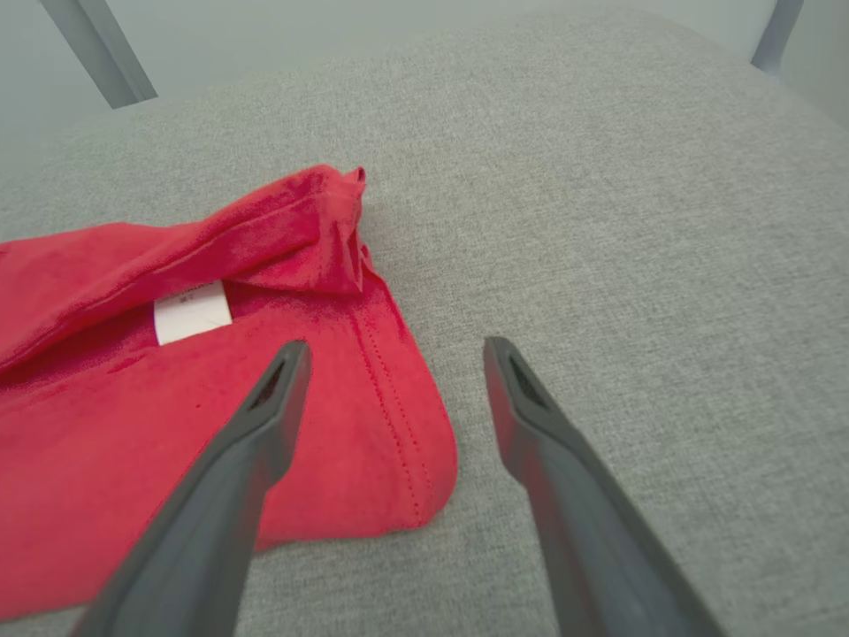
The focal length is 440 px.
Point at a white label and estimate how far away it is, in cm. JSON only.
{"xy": [191, 311], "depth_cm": 16.5}
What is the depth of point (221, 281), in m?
0.169
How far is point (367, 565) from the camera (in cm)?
12.2
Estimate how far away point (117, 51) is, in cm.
56.0
